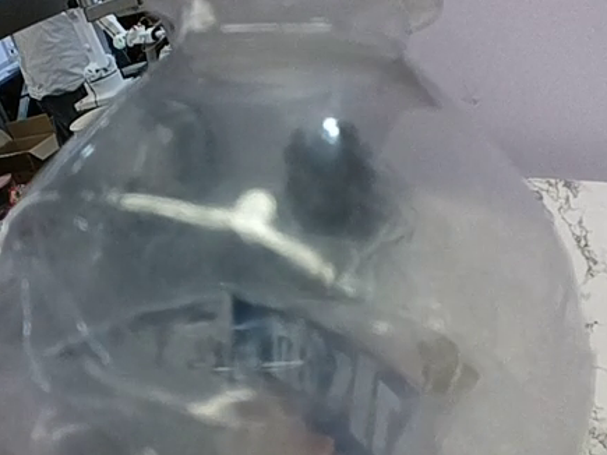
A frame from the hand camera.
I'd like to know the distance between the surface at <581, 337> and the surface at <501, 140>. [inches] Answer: 12.9 in
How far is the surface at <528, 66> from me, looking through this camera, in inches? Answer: 21.8 in
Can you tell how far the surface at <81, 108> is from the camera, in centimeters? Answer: 120.9 cm
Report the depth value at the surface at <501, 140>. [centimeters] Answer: 62.4 cm
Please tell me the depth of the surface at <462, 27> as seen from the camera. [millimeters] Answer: 552 mm
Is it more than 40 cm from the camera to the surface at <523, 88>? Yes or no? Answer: yes
